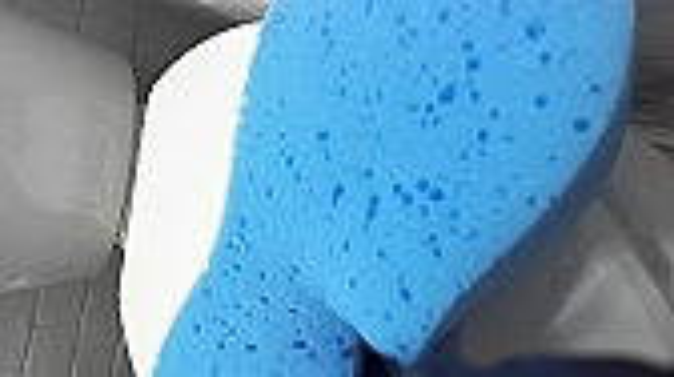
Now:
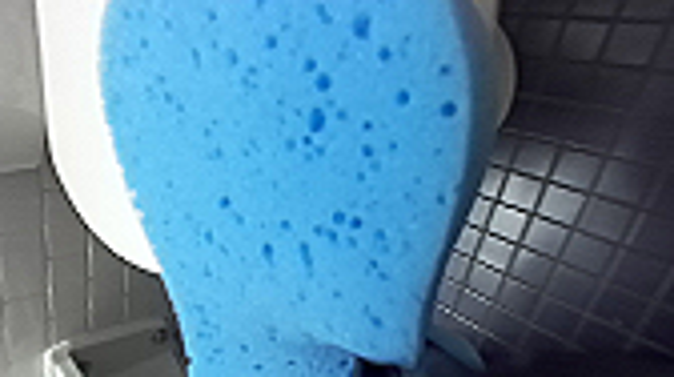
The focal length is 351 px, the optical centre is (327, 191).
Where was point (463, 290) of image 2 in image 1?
out of view
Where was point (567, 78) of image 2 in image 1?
out of view
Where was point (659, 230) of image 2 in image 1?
out of view
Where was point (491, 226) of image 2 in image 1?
out of view
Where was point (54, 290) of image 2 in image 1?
out of view
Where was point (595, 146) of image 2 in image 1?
out of view
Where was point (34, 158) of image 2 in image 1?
[93, 270]
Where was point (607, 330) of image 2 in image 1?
out of view
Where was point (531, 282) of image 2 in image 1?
out of view
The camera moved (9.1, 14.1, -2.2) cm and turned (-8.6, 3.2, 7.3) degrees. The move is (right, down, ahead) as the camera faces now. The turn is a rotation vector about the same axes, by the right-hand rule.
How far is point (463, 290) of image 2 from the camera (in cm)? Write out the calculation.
Same point in image 1: out of view, so can't triangulate
Depth by eye ≈ 58.2 cm
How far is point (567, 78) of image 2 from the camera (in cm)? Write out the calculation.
Same point in image 1: out of view, so can't triangulate
Depth by eye ≈ 45.0 cm
